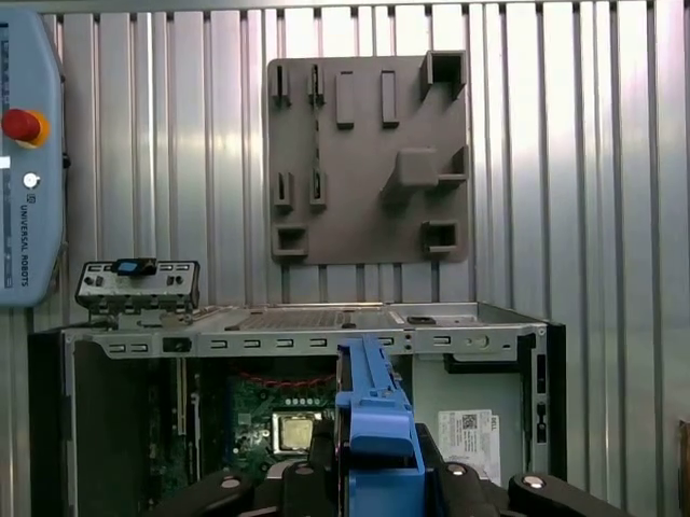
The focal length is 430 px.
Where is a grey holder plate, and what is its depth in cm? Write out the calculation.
Location: (370, 155)
Edges: (366, 58), (371, 263)
Apparent span = √((371 - 366)² + (263 - 58)²) = 205 px
Real span ≈ 21.4 cm
Depth = focal length × real span / apparent span = 430 × 21.4 / 205 = 44.9 cm
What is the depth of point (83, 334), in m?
0.287
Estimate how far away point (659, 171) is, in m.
0.454
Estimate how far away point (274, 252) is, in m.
0.409
